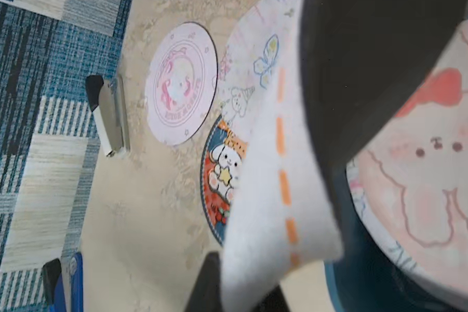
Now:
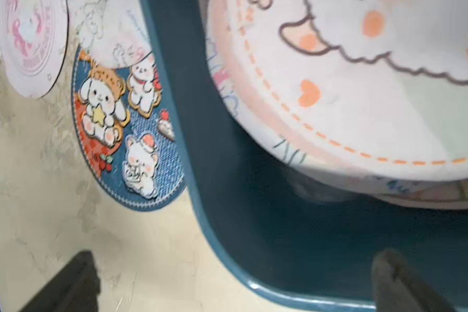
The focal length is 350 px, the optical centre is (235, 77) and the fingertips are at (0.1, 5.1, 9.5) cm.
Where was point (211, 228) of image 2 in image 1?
[340, 300]
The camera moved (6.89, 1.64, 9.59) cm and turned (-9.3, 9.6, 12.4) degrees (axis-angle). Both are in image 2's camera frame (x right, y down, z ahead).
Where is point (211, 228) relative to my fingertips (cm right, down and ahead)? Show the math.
Match in image 1: (340, 300)
Lens distortion: small
With the camera's turn undone = (340, 300) rotated by (9.3, -9.6, -12.4) degrees = (307, 202)
Disparity in x = 307 - 211 = 96 px
Pixels from centre = 307 - 235 = 72 px
Depth = (focal length * move right - pixels from centre * move ahead) / disparity = (350 * 6.89 - 72 * 9.59) / 96 = (2411.5 - 690.48) / 96 = 1721.02 / 96 = 17.9 cm
Right of the camera ~ -1.2 cm
Down from the camera ~ 7.2 cm
From the fingertips = (right, down, depth) - fingertips = (-1.2, 7.2, 17.9) - (0.1, 5.1, 9.5) = (-1.3, 2.1, 8.4) cm
Is that point where the fingertips would close? no
